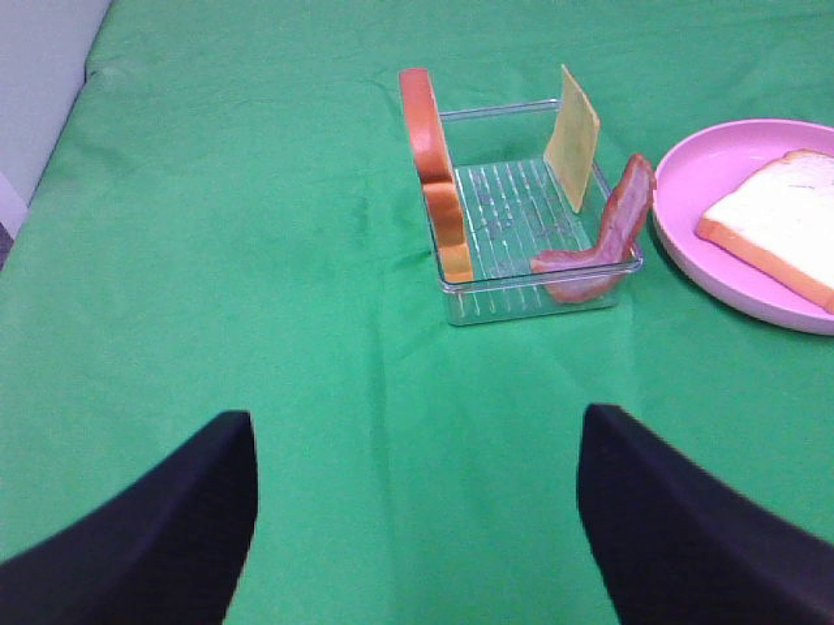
Would shoving the bread slice at column 774, row 222 rightward bring it closer to the middle of the picture? -> No
For the slowest grab of the green cloth at column 222, row 253, should the gripper parked at the right or left edge of the picture be used? -> Right
